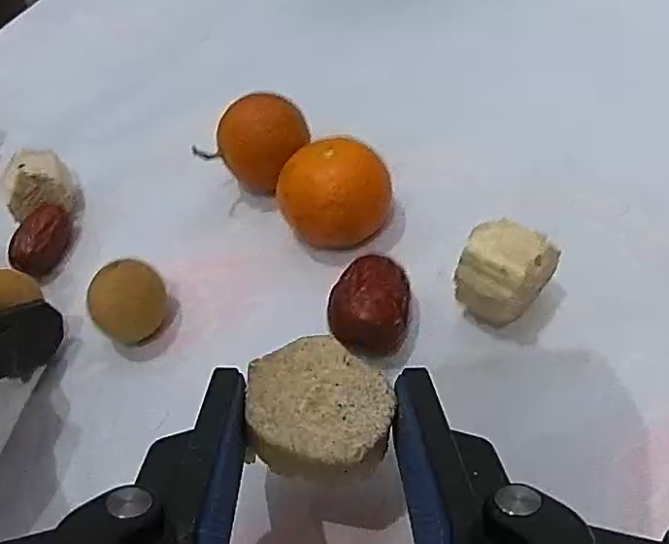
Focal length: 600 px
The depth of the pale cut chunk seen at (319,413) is 11.3 centimeters.
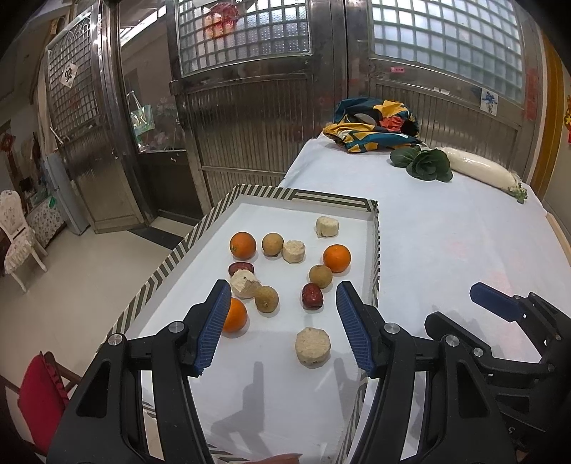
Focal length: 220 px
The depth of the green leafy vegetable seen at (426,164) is 43.3 centimeters.
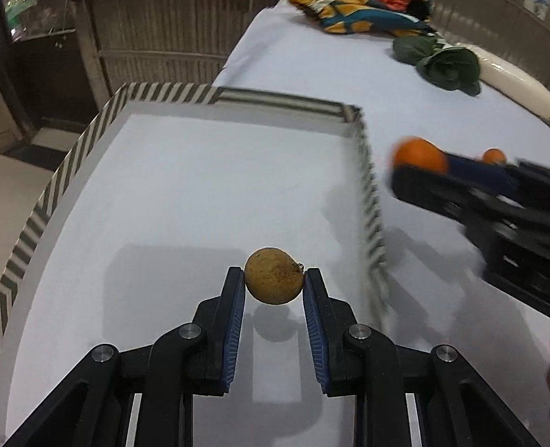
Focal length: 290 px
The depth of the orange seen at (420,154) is 13.2 centimeters.
